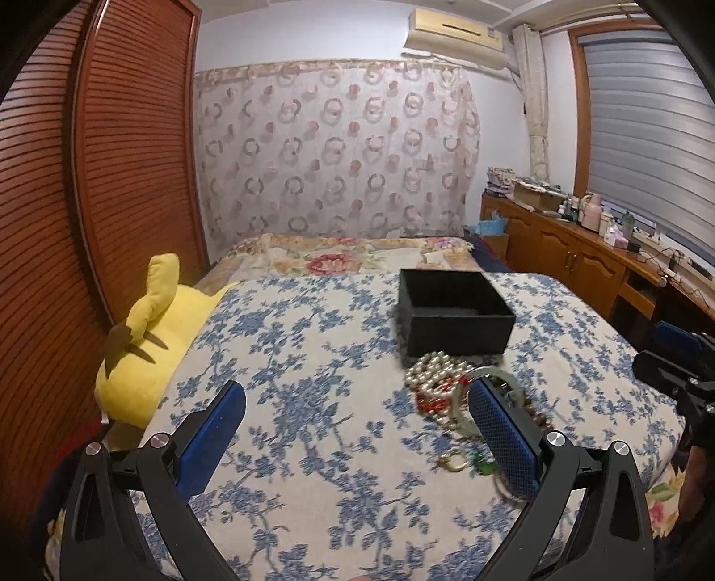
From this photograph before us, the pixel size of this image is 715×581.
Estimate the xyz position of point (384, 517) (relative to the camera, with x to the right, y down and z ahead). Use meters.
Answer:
(0.020, 0.154, 0.154)

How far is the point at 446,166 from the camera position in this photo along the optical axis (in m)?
1.982

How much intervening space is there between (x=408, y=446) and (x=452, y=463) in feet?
0.135

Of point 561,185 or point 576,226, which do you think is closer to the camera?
point 576,226

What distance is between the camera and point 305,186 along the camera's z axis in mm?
1993

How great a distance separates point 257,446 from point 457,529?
177 millimetres

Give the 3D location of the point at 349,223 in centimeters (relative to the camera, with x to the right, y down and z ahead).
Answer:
(-6.1, -66.3, 218.6)

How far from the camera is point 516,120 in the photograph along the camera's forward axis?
1754 millimetres

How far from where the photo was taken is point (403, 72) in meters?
1.569

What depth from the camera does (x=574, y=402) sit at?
226mm

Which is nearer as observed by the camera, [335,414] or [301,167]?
[335,414]

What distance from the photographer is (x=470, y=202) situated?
218.6cm

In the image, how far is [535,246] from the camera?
1.553m

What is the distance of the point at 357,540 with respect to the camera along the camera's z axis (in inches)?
5.44

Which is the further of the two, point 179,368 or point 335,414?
point 179,368

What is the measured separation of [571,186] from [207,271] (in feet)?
8.274

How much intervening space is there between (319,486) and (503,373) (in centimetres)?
19.9
